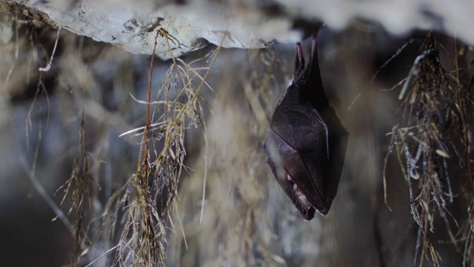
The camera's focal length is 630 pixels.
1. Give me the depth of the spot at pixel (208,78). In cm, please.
24 cm or so.
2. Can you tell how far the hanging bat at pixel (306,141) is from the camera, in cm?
The hanging bat at pixel (306,141) sits about 21 cm away.
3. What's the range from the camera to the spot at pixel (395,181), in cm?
It's roughly 23 cm from the lens.
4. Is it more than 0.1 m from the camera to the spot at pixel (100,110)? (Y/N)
Y
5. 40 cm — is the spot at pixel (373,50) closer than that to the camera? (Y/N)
Y
